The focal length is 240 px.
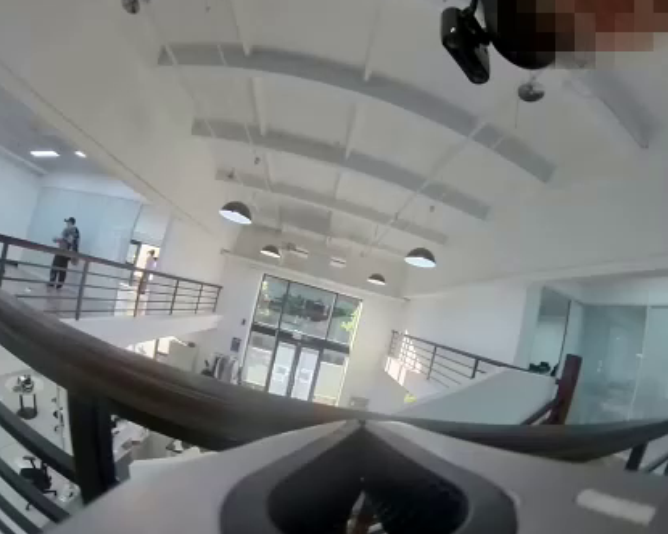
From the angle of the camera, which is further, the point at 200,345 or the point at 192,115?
the point at 200,345

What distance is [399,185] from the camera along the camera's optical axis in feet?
12.101

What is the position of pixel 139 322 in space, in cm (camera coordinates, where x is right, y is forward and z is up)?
(-319.5, 342.4, -78.8)

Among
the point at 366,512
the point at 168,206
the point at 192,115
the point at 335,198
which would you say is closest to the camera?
the point at 366,512

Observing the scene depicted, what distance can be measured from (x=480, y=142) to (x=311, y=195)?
3.245 m

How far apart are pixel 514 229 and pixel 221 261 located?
273.70 inches

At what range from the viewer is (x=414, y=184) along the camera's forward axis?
3692 millimetres

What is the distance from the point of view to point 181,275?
5.047 metres

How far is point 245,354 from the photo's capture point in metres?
6.651

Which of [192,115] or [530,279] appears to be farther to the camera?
[192,115]

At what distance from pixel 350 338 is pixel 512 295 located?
4699 millimetres

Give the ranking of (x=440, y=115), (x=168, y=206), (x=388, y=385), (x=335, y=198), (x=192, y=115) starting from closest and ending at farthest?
(x=440, y=115) < (x=192, y=115) < (x=168, y=206) < (x=335, y=198) < (x=388, y=385)

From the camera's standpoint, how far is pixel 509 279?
2827 mm

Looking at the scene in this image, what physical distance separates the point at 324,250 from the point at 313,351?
2.904m

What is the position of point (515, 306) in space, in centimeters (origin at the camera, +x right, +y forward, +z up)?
(253.0, 284.5, -48.2)

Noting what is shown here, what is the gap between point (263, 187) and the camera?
16.241 feet

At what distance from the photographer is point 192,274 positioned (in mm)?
5519

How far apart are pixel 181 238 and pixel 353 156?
3706 mm

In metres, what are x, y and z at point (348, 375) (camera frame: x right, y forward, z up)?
(0.380, 6.563, -3.120)

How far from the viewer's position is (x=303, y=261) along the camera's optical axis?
6771mm

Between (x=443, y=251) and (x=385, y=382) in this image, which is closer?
(x=443, y=251)

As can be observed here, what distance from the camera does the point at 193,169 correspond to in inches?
169.00

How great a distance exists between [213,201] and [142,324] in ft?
9.844
